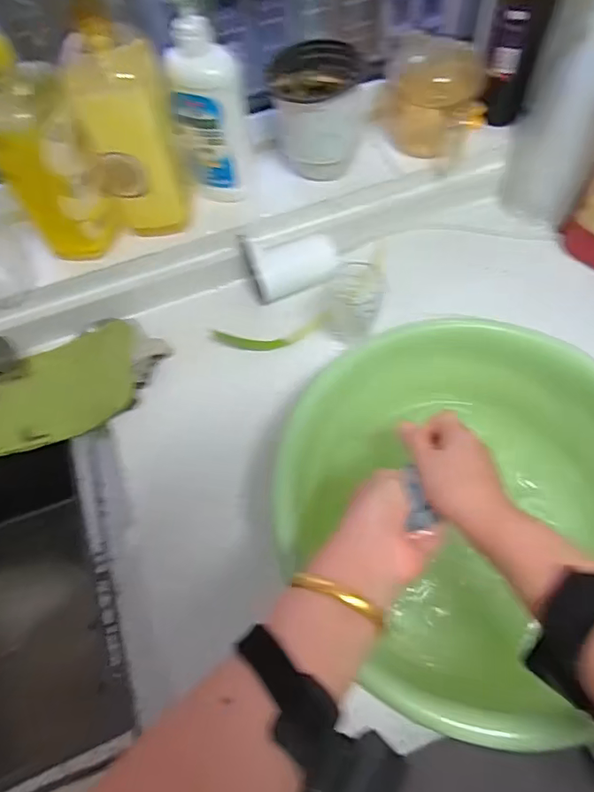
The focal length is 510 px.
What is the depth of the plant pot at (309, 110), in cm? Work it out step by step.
Edges: (319, 38), (319, 181)
Real size ≈ 18.8 cm
Apparent size = 181 - 38 = 143 px
Distance from the camera = focal length × real size / apparent size = 510 × 18.8 / 143 = 67.0 cm
